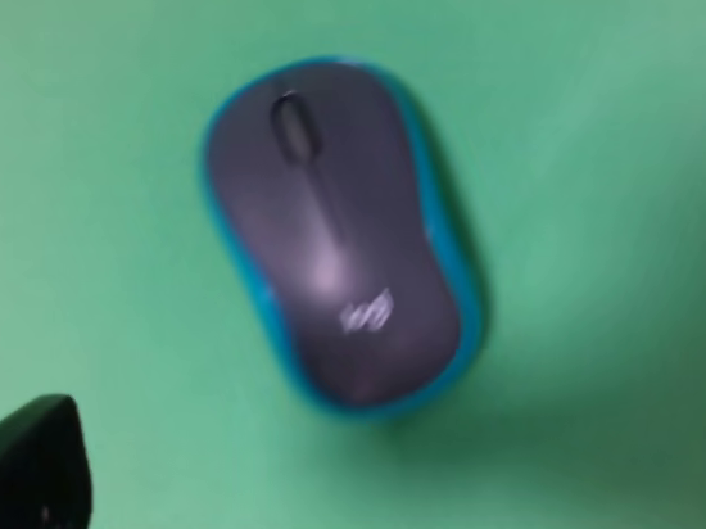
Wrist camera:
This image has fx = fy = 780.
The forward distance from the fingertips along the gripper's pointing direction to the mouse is 2.2 inches.
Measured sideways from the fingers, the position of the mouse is 0.6 inches to the left.
